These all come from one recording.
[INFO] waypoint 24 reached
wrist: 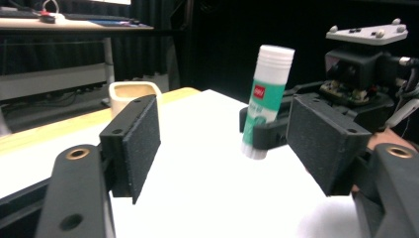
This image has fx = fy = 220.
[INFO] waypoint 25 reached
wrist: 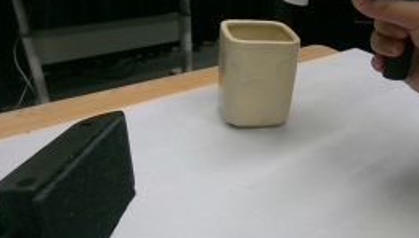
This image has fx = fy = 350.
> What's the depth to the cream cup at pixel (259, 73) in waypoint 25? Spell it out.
Thirty-eight centimetres.
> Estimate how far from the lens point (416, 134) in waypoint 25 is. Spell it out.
Forty-one centimetres.
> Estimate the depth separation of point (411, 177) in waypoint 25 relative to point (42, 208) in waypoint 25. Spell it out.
Twenty-seven centimetres.
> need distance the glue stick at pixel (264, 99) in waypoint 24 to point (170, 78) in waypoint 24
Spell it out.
One hundred fifty-nine centimetres.
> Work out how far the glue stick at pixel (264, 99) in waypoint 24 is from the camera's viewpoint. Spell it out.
Seventeen centimetres.
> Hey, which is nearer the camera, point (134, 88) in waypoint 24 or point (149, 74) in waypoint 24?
Point (134, 88) in waypoint 24.
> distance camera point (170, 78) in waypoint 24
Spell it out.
One hundred sixty-nine centimetres.
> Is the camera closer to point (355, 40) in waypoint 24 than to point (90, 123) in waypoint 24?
Yes.
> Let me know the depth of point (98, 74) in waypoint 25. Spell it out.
Two hundred twenty-one centimetres.
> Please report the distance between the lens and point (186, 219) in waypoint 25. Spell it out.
Thirty centimetres.
